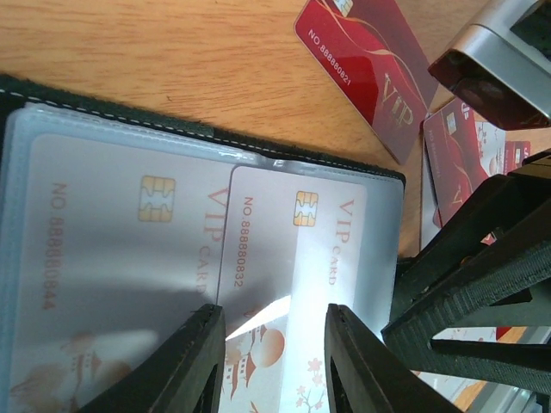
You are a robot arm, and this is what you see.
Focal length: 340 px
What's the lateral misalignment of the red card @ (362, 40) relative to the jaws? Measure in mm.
35 mm to the right.

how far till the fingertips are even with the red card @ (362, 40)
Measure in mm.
Roughly 82 mm ahead of the tips.

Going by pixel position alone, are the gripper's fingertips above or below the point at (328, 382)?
In the picture, the gripper's fingertips are above the point at (328, 382).

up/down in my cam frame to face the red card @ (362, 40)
Direction: up.

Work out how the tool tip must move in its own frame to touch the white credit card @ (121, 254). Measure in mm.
Roughly 36 mm to the left, 27 mm up and 5 mm back.

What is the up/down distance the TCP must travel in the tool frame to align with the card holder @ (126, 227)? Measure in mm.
Go 32 mm up.

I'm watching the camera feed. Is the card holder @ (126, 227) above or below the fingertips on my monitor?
In the image, the card holder @ (126, 227) is above the fingertips.

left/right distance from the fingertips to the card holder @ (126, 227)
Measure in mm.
Something like 35 mm to the left.

